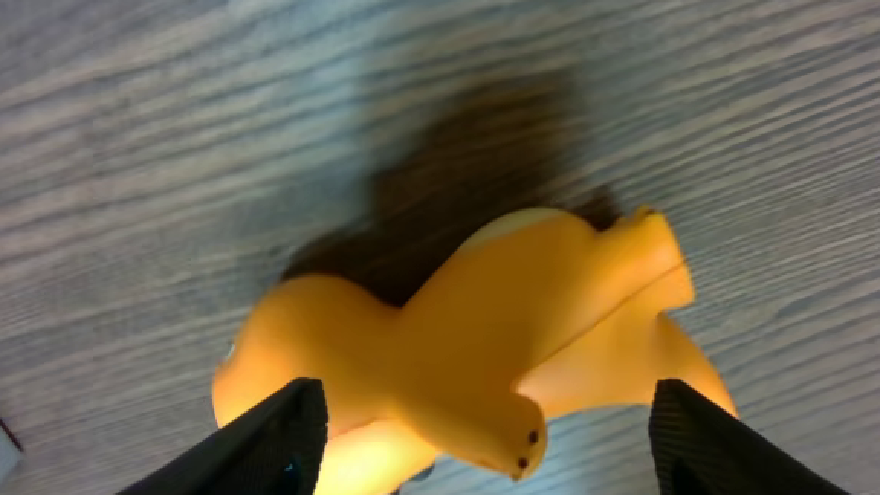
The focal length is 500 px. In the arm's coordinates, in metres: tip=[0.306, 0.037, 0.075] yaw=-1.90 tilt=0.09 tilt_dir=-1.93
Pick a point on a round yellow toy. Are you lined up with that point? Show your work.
Round yellow toy: pixel (533, 336)
Where the gripper would land: (469, 311)
Error right in the image ≈ 0.015 m
Error up in the image ≈ -0.002 m
Image right, in the arm's axes = (cos(yaw), sin(yaw)) = (cos(-1.90), sin(-1.90)) = (-0.323, -0.946)
Image up, in the arm's axes = (-sin(yaw), cos(yaw)) = (0.946, -0.323)
Move = error right * image right + error up * image up = 0.015 * (-0.323, -0.946) + (-0.002) * (0.946, -0.323) = (-0.007, -0.014) m
Target = tip + move = (0.306, 0.037) + (-0.007, -0.014) = (0.299, 0.023) m
Distance to move = sqrt((-0.007)^2 + (-0.014)^2) = 0.016 m
Lined up (within 0.02 m)? 0.016 < 0.02, so yes
